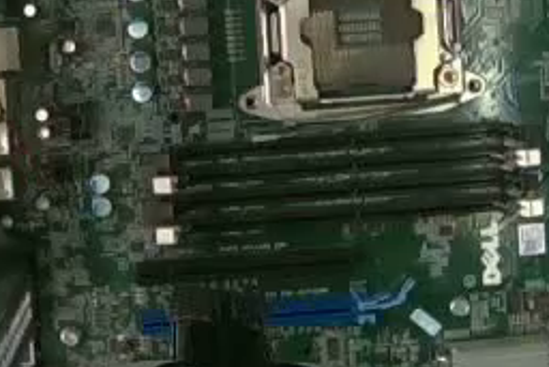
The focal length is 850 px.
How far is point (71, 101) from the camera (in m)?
0.355
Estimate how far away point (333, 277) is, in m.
0.356
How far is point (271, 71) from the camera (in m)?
0.353
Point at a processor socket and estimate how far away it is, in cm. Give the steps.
Location: (361, 13)
Opposite edges: (261, 33), (462, 18)
Apparent span = sqrt((462 - 261)^2 + (33 - 18)^2) = 202 px
Physical span: about 8.4 cm
Depth = focal length * physical span / apparent span = 850 * 8.4 / 202 = 35.3 cm
